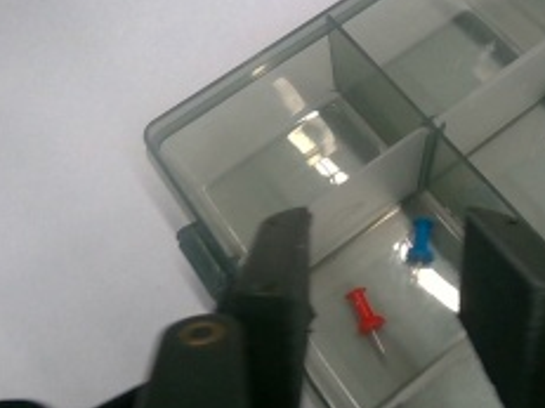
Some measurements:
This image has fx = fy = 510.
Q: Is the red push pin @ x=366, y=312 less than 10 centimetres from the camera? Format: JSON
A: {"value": false}
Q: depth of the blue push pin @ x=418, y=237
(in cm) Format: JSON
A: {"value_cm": 16.1}
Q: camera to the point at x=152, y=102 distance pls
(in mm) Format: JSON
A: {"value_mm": 202}
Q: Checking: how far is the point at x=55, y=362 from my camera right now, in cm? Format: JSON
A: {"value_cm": 17.1}
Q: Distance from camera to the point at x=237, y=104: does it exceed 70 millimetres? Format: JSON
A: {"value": true}
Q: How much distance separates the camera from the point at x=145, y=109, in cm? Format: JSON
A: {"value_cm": 20.2}
